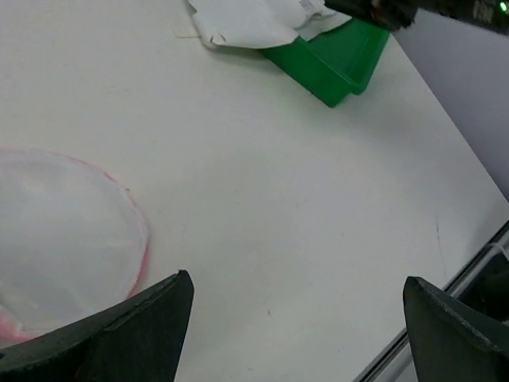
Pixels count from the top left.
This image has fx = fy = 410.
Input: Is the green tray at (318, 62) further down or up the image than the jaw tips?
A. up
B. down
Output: A
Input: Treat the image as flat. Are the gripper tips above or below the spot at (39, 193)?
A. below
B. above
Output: A
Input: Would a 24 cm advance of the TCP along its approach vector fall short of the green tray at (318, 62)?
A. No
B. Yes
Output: B
